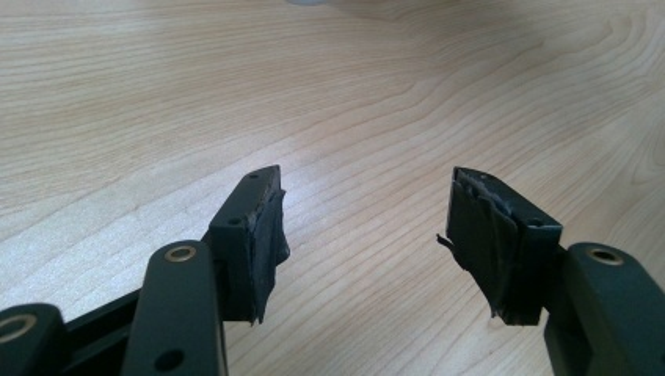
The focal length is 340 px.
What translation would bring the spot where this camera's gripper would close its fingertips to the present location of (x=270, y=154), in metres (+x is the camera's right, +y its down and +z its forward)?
(-0.038, -0.023, 0.041)

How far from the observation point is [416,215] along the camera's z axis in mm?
171

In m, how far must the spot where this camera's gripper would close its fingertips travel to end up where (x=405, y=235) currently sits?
0.058

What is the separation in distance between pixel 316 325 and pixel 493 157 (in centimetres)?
14.6

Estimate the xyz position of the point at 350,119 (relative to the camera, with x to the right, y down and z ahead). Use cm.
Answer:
(0.9, -3.6, 17.8)

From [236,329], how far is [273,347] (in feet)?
0.050

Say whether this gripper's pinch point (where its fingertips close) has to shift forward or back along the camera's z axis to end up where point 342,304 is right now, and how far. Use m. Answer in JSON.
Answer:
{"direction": "forward", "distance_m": 0.027}

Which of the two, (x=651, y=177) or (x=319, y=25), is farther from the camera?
(x=651, y=177)

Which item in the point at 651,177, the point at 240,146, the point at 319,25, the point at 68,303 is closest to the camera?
the point at 68,303

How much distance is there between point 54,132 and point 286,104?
94 millimetres

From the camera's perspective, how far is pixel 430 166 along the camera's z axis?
185mm

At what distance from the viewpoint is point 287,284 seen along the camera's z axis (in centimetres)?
13.6

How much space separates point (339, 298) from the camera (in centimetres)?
14.1

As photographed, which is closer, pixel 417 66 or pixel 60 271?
pixel 60 271

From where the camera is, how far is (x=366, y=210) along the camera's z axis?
0.161 m

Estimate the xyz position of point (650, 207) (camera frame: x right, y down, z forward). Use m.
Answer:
(0.232, 0.014, 0.247)

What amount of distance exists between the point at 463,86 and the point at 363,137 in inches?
3.63

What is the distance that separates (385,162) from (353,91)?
44 mm

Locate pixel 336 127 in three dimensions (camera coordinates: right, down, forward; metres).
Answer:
(0.002, -0.031, 0.173)

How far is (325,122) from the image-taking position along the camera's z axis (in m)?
0.172

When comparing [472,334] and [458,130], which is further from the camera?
[458,130]

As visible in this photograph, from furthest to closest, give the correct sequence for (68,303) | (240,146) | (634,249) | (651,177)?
1. (651,177)
2. (634,249)
3. (240,146)
4. (68,303)

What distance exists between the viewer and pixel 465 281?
16.6 centimetres

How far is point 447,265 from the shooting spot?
166 millimetres

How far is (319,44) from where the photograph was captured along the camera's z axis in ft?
0.625

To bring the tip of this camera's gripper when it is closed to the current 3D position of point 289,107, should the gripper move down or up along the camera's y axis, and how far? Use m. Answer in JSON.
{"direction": "up", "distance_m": 0.047}
